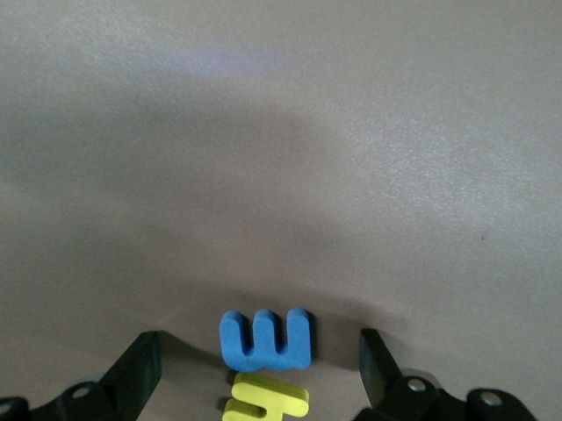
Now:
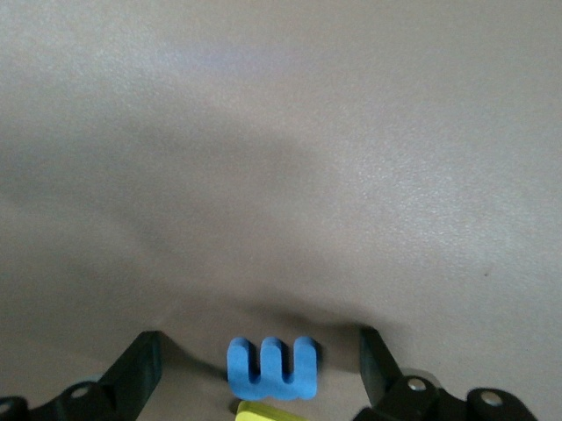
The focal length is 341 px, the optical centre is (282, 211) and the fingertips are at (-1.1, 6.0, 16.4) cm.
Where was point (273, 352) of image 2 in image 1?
[265, 324]
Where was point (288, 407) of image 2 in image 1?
[284, 377]
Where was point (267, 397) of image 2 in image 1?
[261, 368]
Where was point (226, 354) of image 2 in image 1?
[219, 331]
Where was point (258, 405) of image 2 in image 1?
[253, 376]
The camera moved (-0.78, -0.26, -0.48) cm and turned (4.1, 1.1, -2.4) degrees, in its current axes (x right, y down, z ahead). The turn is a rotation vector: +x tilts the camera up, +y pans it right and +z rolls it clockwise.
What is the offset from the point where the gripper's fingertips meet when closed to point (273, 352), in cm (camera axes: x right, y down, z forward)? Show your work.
In image 1: (265, 324)
Lens distortion: small
Corrected for the turn = (265, 324) rotated by (-4.1, -1.1, 2.4) degrees = (253, 351)
Shift in x = 253 - 273 = -20 px
Pixels from centre = 253 - 282 = -29 px
Depth = (focal length * move right - pixels from centre * move ahead) / shift = (341 * (-0.78) - (-29) * (-0.48)) / (-20) = (-265.98 - 13.92) / (-20) = -279.9 / (-20) = 14.0 cm
Right of the camera = (x - centre x) * depth / focal length = (273 - 282) * 14.0 / 341 = -0.4 cm
Down from the camera = (y - centre y) * depth / focal length = (352 - 211) * 14.0 / 341 = 5.8 cm
Offset = (right, down, depth) - fingertips = (-0.4, 5.8, 14.0) - (-1.1, 6.0, 16.4) = (0.7, -0.2, -2.4) cm
Between the fingers? yes
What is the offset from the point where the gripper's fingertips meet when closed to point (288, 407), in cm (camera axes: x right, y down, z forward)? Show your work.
In image 1: (284, 377)
Lens distortion: small
Corrected for the turn = (284, 377) rotated by (-4.1, -1.1, 2.4) degrees = (270, 408)
Shift in x = 270 - 288 = -18 px
Pixels from centre = 270 - 282 = -12 px
Depth = (focal length * move right - pixels from centre * move ahead) / shift = (341 * (-0.78) - (-12) * (-0.48)) / (-18) = (-265.98 - 5.76) / (-18) = -271.74 / (-18) = 15.1 cm
Right of the camera = (x - centre x) * depth / focal length = (288 - 282) * 15.1 / 341 = 0.3 cm
Down from the camera = (y - centre y) * depth / focal length = (407 - 211) * 15.1 / 341 = 8.7 cm
Offset = (right, down, depth) - fingertips = (0.3, 8.7, 15.1) - (-1.1, 6.0, 16.4) = (1.4, 2.7, -1.3) cm
Between the fingers? no
